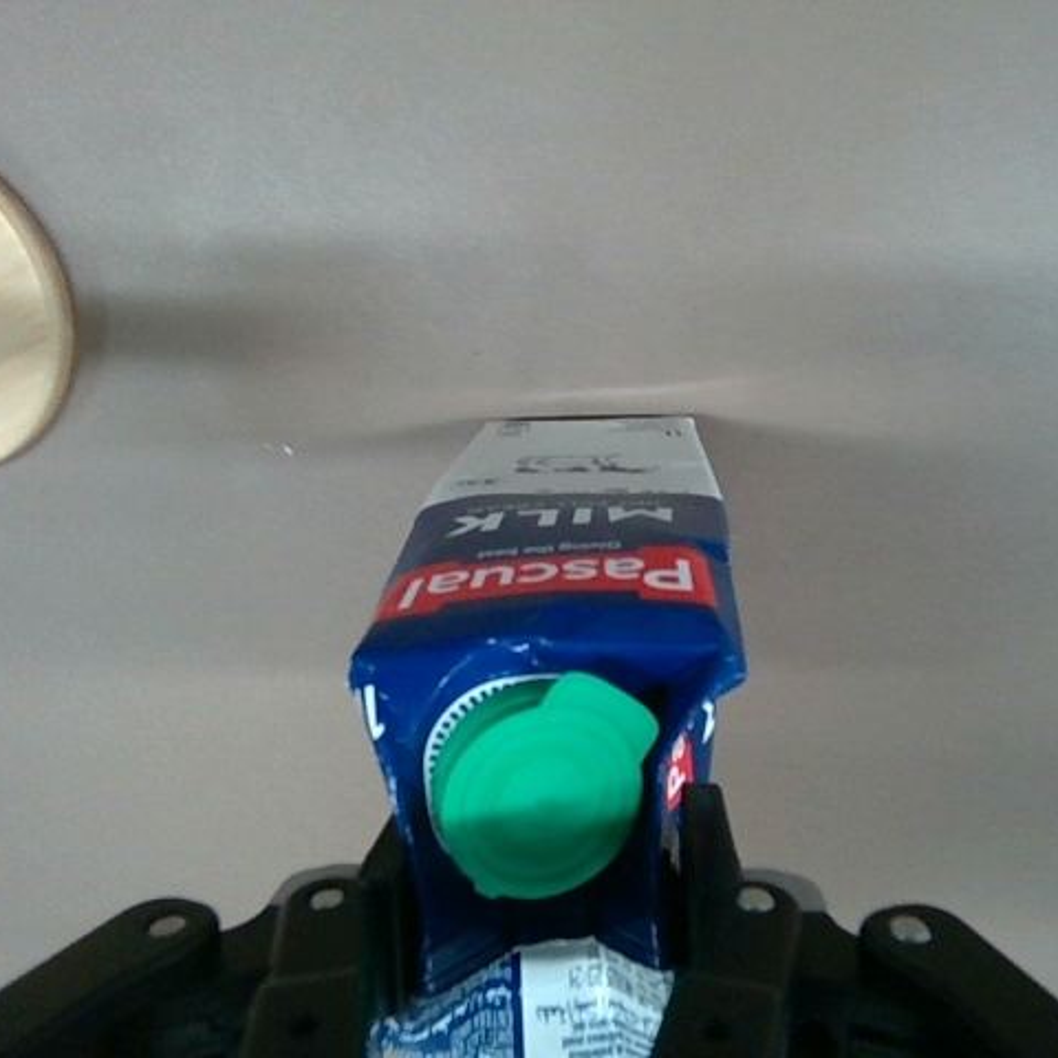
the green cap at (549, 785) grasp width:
3.2cm
